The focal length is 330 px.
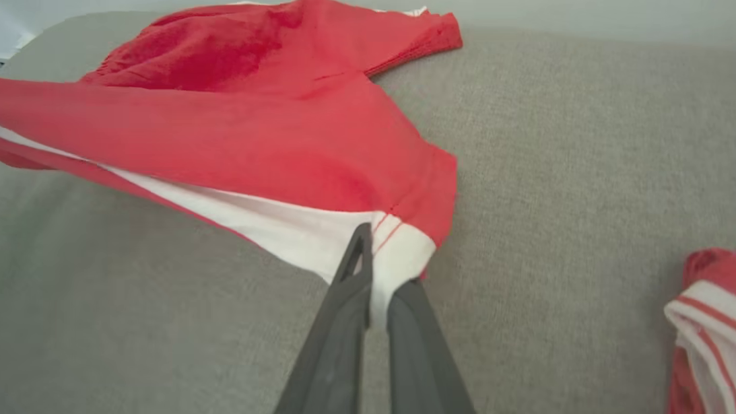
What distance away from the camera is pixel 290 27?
323 mm

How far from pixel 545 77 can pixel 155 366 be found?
1.078ft

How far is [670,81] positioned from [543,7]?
0.800ft

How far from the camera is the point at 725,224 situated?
16.2 cm

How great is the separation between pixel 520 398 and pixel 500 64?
0.235 metres

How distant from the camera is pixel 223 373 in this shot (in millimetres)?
185

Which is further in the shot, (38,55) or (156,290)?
(38,55)

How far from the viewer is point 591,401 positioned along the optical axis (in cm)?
13.7

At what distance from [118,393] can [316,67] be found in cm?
27.5

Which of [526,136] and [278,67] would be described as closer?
[526,136]

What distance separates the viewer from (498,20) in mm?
437

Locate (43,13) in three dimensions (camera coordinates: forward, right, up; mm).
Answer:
(806, -783, 466)

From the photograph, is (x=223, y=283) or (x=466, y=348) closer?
(x=466, y=348)

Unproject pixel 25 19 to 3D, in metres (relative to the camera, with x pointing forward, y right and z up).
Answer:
(0.847, -0.873, 0.479)

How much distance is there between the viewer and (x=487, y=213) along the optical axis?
191 millimetres

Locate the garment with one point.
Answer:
[240, 110]

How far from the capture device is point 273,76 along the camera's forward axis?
29.9 centimetres

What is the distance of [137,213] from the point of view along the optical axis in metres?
0.252
